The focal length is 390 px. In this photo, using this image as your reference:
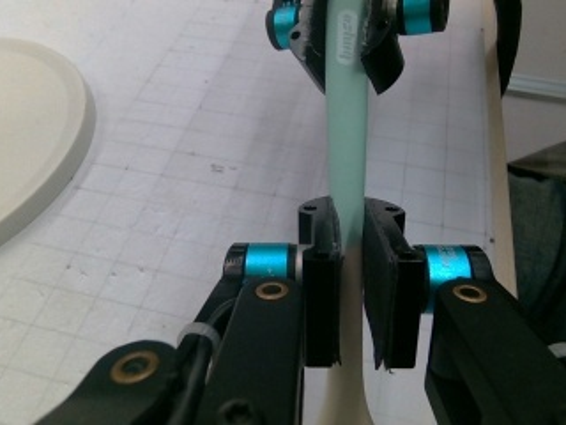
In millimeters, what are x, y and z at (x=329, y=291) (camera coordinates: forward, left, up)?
(73, -9, -15)

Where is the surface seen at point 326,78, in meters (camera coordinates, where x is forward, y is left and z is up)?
(0.122, -0.014, 0.043)

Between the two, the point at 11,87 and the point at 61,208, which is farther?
the point at 11,87

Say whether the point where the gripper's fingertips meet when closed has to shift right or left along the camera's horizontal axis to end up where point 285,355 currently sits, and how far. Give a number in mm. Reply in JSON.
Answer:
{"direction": "left", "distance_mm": 18}

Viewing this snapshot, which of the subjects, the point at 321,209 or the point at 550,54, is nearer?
the point at 321,209

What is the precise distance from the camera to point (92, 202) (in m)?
0.23

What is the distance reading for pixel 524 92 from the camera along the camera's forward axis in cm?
110.9

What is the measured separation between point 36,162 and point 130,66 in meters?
0.11

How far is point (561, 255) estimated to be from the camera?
288mm

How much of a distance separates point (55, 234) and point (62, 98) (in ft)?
0.33

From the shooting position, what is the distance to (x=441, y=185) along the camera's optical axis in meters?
0.22

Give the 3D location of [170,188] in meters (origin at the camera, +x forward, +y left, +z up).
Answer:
(0.233, 0.066, 0.014)

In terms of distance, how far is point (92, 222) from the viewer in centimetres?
22.4

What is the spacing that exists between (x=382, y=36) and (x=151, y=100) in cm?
20.7

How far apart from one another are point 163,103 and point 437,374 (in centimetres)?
25.6

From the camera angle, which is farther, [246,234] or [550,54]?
[550,54]

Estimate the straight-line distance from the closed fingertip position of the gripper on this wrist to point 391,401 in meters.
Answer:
0.09

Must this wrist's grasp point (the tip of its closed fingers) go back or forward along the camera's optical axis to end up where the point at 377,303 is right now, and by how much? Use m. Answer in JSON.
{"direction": "back", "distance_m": 0.031}

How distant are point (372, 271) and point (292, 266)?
0.070ft

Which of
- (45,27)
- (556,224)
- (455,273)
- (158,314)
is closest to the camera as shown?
(455,273)

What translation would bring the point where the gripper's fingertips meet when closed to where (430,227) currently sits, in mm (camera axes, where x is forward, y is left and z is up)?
(94, -63, -1)

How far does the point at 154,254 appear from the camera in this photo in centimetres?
21.0

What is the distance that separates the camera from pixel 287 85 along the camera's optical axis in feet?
0.91

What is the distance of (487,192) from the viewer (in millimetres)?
216

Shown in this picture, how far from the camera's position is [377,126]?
249 mm

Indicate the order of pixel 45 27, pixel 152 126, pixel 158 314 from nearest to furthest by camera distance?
pixel 158 314, pixel 152 126, pixel 45 27

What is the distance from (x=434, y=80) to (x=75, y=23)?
298 mm
